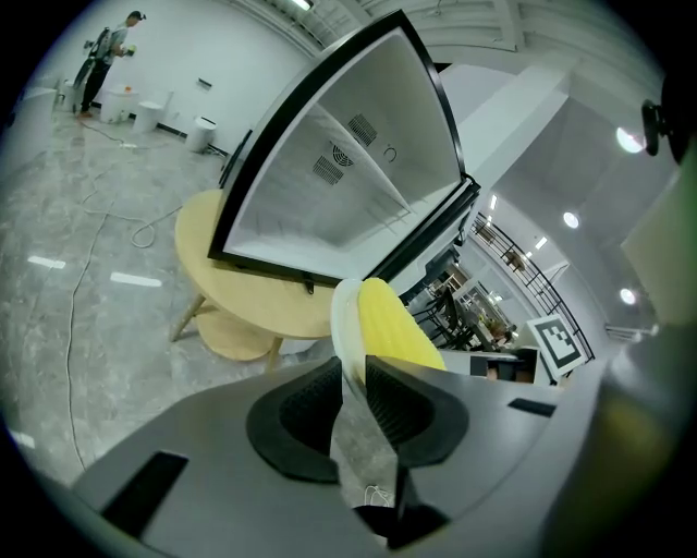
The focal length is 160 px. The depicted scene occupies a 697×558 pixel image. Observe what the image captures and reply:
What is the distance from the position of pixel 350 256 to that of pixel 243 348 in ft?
1.814

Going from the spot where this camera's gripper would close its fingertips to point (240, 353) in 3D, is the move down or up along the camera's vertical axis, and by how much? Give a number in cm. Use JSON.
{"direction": "down", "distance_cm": 24.0}

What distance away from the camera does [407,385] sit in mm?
62

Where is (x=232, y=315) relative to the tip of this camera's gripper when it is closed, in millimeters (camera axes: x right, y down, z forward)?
(-196, 6, 116)

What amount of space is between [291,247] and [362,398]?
341 mm

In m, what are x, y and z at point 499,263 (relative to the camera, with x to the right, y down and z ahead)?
(5.362, -0.547, 4.714)

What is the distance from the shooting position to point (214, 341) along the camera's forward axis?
19.29 inches

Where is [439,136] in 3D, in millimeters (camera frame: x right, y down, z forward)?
(189, -302, 259)

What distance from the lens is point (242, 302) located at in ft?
0.819

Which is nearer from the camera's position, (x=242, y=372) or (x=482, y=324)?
(x=242, y=372)

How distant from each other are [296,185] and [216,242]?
27.9 centimetres

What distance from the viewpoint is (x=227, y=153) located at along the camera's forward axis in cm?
221.5

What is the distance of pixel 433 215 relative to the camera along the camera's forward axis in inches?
16.08

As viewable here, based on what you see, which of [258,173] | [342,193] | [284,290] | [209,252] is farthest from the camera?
[342,193]

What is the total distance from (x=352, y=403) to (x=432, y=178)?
115.7 cm

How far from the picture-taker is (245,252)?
0.255 meters

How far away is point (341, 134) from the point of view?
22.1 centimetres

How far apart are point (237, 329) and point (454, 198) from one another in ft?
2.933

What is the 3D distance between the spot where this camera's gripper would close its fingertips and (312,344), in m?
1.040

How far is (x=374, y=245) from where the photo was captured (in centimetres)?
49.5

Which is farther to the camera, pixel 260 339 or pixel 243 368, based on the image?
pixel 243 368

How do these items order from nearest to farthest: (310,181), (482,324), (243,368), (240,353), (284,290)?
(284,290) → (310,181) → (240,353) → (243,368) → (482,324)

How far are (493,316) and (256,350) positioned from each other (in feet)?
22.740

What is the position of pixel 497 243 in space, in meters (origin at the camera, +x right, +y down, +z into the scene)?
(5.375, -1.278, 4.776)

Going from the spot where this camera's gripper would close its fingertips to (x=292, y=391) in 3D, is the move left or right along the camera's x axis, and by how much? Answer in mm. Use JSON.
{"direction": "left", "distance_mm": 32}

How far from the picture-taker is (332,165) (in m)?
0.397

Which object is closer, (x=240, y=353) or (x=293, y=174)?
(x=293, y=174)
